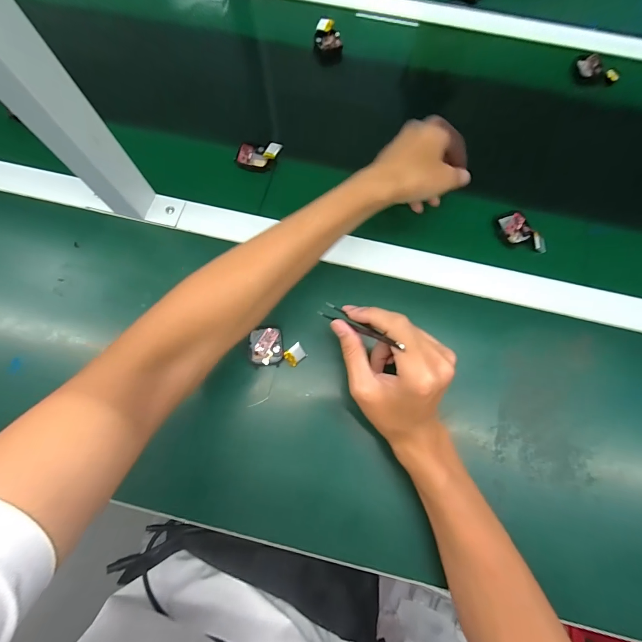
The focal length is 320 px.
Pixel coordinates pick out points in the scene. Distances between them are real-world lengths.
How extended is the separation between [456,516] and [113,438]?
264 mm

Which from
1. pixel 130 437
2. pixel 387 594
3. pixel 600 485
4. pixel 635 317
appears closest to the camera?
pixel 130 437

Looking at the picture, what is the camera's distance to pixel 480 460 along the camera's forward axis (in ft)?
1.083

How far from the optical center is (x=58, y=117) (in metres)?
0.265

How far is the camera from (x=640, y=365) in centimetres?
35.9

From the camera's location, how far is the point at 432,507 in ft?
0.912

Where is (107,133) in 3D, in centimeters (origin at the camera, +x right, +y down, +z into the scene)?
(-21.1, -18.5, 31.6)

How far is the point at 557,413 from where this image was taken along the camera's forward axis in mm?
340

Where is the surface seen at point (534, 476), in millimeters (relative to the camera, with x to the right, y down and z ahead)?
(215, 157, 322)

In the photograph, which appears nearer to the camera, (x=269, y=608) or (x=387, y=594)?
(x=269, y=608)

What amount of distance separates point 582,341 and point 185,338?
1.326 ft

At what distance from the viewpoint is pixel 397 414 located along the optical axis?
268 mm

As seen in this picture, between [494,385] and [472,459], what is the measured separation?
0.081 meters

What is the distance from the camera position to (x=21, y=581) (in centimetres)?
13.6

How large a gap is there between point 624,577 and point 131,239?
2.086ft

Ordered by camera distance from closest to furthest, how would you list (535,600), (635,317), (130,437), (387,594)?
(130,437) → (535,600) → (635,317) → (387,594)

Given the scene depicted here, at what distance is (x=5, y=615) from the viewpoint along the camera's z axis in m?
0.133

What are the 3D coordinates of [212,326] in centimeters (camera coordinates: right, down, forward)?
(-8.1, 0.4, 23.9)

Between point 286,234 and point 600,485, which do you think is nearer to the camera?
point 286,234

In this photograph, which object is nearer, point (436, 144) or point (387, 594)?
point (436, 144)

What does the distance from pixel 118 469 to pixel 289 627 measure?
31.3 cm

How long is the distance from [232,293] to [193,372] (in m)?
0.065

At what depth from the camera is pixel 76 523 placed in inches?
6.36
